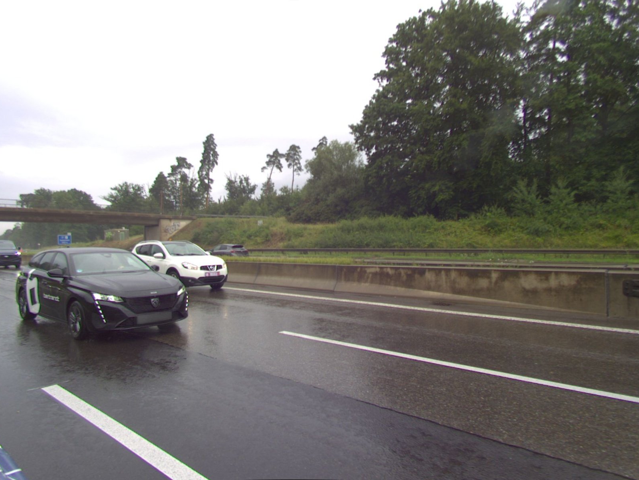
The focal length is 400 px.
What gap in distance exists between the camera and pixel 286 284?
519 inches

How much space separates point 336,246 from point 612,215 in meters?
23.7

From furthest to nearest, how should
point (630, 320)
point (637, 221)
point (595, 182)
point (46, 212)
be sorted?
point (46, 212) > point (595, 182) > point (637, 221) > point (630, 320)

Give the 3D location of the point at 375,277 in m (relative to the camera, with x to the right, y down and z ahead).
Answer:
(1.55, 1.02, 11.27)

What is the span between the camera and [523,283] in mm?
8930

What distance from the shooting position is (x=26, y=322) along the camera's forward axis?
299 inches

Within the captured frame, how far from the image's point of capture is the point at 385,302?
10.8m

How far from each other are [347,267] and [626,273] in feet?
21.0

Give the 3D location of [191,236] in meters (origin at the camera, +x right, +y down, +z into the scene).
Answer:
(-21.22, -0.56, 65.17)

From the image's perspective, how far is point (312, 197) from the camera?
61.9 m

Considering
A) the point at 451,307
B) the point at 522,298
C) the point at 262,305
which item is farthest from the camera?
the point at 262,305

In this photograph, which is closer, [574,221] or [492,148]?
[574,221]

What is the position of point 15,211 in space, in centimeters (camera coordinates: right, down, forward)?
(-3960, -365, 4971)

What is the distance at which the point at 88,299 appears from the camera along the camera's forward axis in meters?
6.17

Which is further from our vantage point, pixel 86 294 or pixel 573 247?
pixel 573 247

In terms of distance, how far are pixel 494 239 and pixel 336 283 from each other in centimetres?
2663

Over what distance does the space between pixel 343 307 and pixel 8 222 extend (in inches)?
2304

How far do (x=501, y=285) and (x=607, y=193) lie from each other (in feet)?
117

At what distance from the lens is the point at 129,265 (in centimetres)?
792

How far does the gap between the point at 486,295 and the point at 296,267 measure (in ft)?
19.5

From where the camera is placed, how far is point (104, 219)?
59.7m

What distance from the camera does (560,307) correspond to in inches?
335
